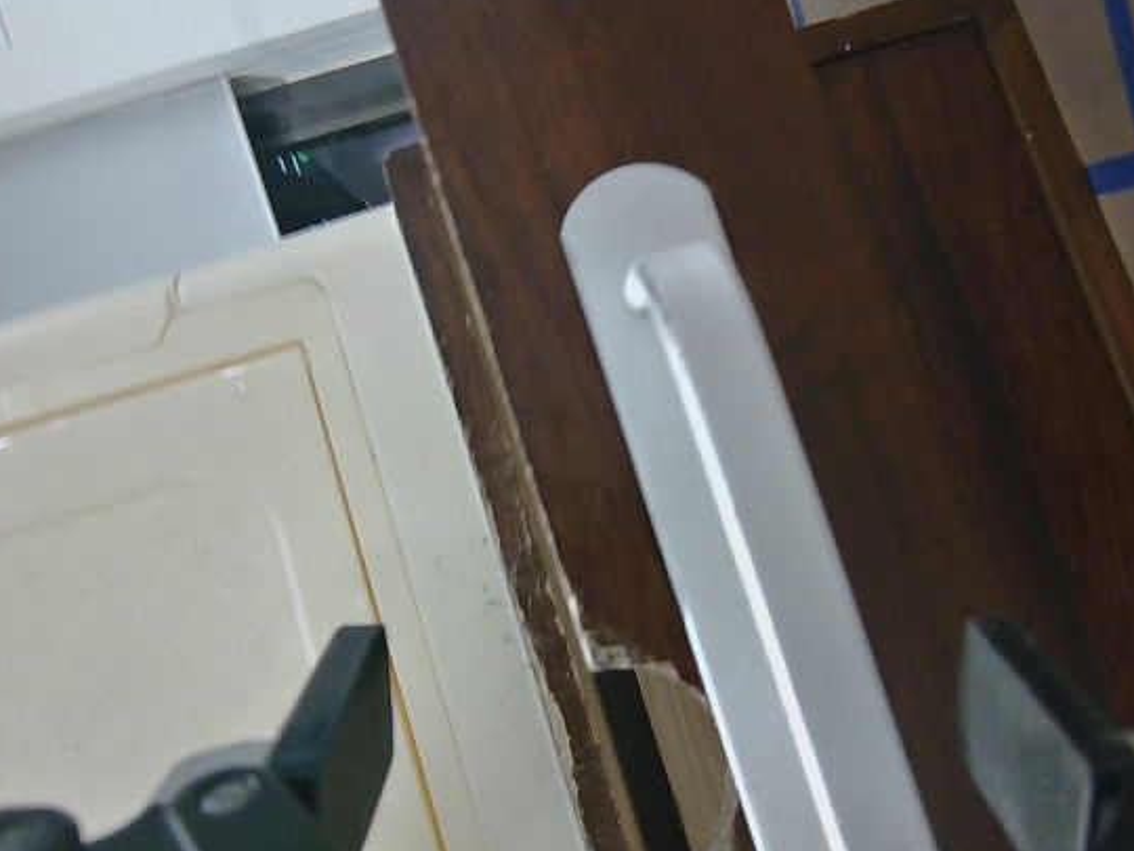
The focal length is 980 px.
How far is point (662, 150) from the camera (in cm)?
20.1
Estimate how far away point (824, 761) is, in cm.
13.9
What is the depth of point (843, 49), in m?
0.229
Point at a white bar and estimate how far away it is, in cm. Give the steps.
Location: (824, 776)
Endpoints: (669, 566), (824, 514)
Span in pixels = sqrt((824 - 669)^2 + (566 - 514)^2) = 163 px
True span: about 2.5 cm
Depth = focal length * true span / span in pixels = 980 * 2.5 / 163 = 15.0 cm
